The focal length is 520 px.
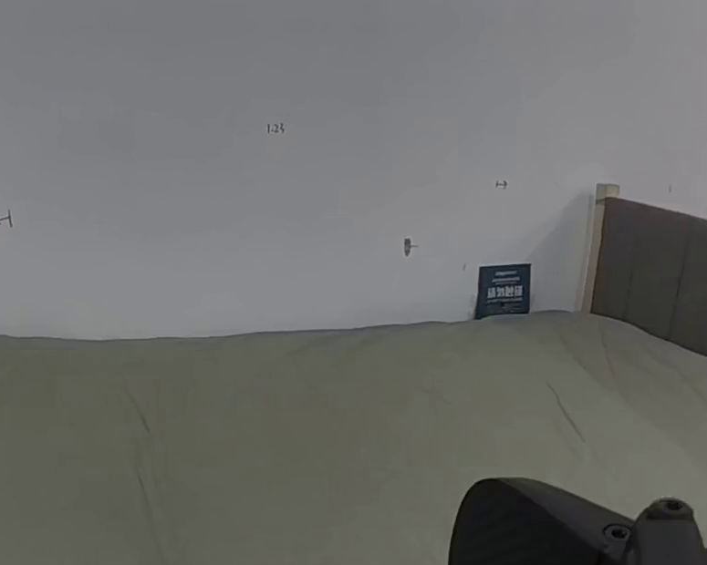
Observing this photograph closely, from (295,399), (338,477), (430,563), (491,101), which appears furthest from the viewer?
(491,101)

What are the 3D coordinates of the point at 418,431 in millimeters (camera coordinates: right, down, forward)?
(111, 231, 810)

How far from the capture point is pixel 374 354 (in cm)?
109.3

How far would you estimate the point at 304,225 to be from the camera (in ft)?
3.93

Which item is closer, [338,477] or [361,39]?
[338,477]

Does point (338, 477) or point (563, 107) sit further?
point (563, 107)

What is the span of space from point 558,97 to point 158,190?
43.01 inches

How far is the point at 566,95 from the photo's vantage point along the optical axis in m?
1.35

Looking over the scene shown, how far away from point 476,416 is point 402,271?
521 millimetres

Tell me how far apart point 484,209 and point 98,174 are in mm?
959

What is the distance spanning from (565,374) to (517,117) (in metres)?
0.67

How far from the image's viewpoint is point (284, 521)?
581 millimetres

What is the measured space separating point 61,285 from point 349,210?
70.2 cm

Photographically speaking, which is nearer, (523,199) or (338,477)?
(338,477)

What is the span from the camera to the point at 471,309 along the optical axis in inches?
55.54

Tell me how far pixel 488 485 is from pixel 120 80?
1.13 metres

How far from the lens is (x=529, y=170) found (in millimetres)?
1365

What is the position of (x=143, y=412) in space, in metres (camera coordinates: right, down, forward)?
(-0.323, 0.216, 0.766)

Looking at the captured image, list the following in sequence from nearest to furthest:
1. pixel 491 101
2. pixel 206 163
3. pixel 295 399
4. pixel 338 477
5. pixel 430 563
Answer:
pixel 430 563 → pixel 338 477 → pixel 295 399 → pixel 206 163 → pixel 491 101

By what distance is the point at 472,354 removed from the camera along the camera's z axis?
112.2 centimetres

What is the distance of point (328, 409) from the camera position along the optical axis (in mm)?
856

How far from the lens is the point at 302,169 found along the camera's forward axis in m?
1.16

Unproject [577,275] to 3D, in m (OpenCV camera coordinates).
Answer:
(0.681, -0.008, 1.506)
